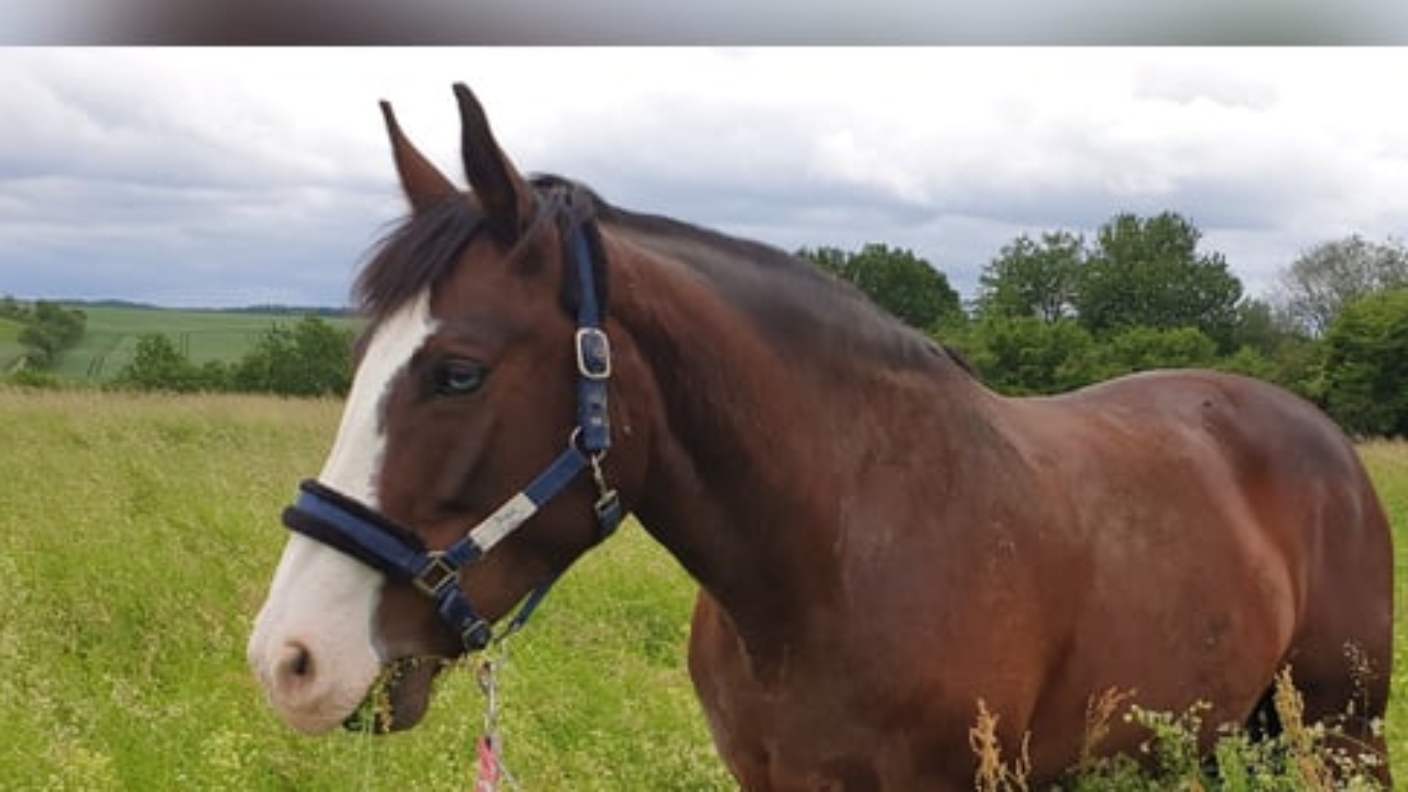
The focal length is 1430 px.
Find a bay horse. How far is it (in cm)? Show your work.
Position in the image: (817, 529)
Edges: (346, 416), (1383, 660)
Apparent size = √((1383 − 346)² + (660 − 416)²) = 1065 px
Actual size ≈ 150.0 cm
Depth = focal length × actual size / apparent size = 1430 × 150.0 / 1065 = 201.4 cm
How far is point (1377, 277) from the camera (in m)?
1.609
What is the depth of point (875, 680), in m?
2.001
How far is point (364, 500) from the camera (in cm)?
156.1
